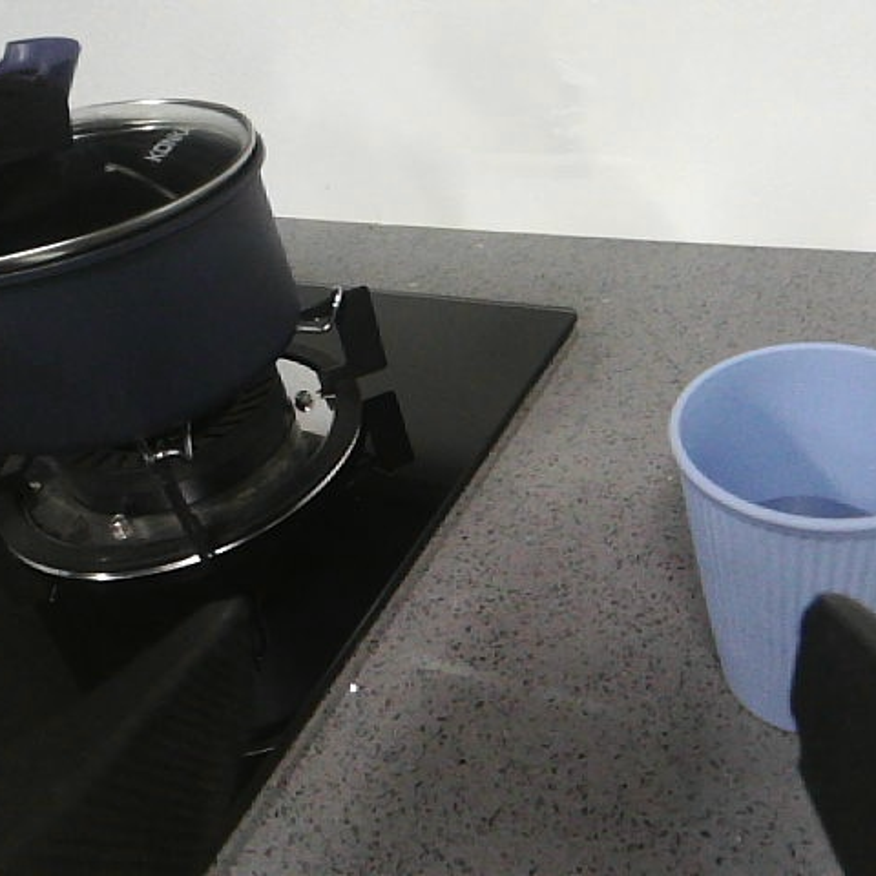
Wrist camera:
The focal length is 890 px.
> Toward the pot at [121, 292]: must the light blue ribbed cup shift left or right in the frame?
Left.
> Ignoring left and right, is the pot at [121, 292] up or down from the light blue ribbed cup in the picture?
Up.
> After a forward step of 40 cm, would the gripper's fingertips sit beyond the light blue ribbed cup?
Yes.
